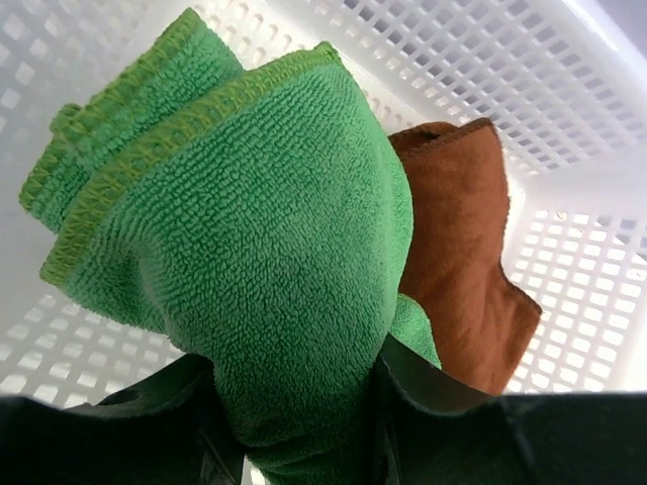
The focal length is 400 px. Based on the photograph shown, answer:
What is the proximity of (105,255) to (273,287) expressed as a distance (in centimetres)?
3.4

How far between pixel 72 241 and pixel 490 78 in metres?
0.226

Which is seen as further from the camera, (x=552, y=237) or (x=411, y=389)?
(x=552, y=237)

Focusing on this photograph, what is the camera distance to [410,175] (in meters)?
0.193

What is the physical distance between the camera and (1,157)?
0.548 feet

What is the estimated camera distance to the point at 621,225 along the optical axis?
0.247m

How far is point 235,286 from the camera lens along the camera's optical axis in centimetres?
8.1

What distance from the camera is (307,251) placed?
3.34 inches

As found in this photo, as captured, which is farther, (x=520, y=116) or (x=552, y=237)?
(x=552, y=237)

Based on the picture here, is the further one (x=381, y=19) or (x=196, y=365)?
(x=381, y=19)

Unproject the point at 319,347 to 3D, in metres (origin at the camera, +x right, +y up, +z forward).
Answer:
(-0.002, -0.022, 0.087)

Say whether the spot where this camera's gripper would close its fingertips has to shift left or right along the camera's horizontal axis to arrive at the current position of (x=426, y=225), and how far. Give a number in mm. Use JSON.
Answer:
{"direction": "right", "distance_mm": 56}

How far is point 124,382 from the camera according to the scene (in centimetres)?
17.5

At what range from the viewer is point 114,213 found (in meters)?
0.076

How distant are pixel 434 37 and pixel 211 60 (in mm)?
170

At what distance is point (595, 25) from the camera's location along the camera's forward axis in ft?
0.585

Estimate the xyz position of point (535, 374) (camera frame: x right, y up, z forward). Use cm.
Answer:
(13.3, -8.3, 25.3)

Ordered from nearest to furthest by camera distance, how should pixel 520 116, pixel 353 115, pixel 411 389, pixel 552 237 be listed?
pixel 411 389
pixel 353 115
pixel 520 116
pixel 552 237

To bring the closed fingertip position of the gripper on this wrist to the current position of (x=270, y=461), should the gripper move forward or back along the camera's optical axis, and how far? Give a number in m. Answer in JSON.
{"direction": "back", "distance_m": 0.055}

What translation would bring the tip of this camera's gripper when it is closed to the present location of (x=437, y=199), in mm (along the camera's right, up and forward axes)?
(61, 47, 45)

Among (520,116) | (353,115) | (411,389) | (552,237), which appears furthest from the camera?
(552,237)

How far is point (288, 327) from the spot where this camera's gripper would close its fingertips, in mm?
64

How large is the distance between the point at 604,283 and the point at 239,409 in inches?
9.77

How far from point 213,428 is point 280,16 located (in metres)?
0.227

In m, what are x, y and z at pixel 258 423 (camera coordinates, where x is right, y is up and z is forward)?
(-0.016, -0.040, 0.089)

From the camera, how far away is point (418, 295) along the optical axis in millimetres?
207
